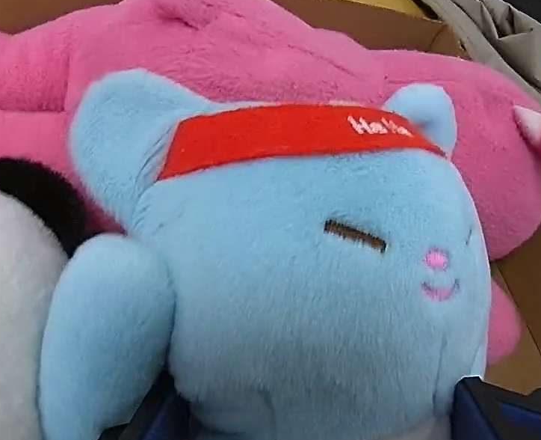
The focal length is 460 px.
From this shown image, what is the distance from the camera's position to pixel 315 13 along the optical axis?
305 mm

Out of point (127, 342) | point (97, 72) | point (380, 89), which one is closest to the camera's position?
point (127, 342)

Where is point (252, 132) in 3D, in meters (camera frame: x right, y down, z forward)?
(-0.004, -0.021, 0.107)

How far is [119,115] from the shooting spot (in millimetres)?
123

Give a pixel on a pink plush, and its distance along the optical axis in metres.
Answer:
(249, 67), 0.169 metres

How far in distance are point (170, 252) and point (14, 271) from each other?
0.139ft

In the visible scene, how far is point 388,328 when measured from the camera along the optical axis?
3.64 inches

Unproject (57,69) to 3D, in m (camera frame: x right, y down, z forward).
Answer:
(-0.100, -0.071, 0.191)

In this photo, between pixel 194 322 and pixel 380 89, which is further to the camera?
pixel 380 89

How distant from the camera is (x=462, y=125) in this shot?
0.685 feet

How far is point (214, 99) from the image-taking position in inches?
6.30

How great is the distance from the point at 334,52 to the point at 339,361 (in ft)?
0.50

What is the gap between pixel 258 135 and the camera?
107mm

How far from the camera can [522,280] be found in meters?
0.29

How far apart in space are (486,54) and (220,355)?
0.57 m

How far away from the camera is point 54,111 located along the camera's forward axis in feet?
0.62

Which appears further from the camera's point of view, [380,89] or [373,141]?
[380,89]

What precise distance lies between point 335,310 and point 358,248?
0.047 feet
